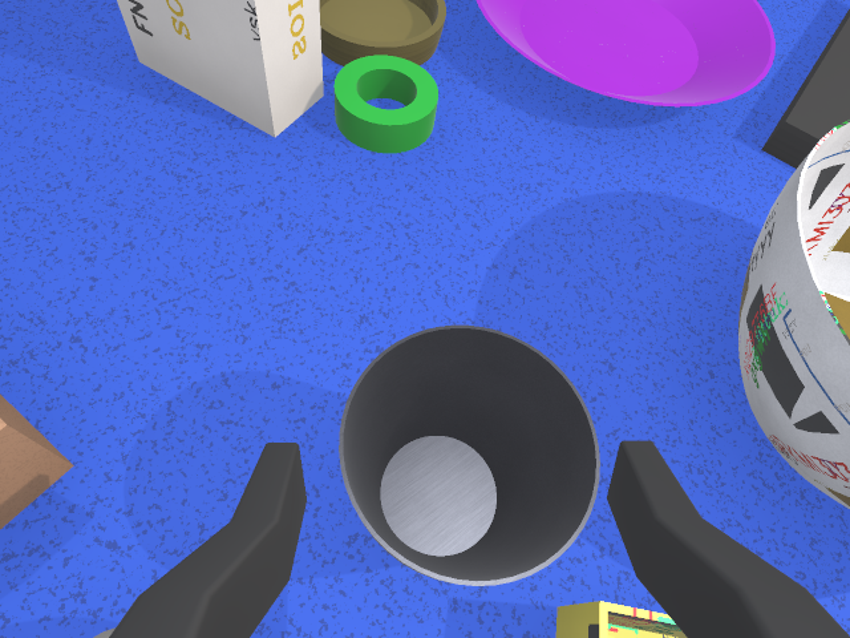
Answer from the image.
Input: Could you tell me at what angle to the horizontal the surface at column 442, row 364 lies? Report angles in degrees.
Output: 80 deg
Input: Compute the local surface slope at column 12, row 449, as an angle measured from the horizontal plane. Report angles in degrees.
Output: 90 deg
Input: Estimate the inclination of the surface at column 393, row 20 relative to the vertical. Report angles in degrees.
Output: 90 deg
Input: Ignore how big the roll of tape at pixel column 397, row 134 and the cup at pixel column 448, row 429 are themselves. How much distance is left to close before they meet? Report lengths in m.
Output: 0.148 meters
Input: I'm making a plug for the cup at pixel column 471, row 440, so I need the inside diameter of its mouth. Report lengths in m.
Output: 0.070 meters
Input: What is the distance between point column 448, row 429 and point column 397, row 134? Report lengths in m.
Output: 0.156 meters
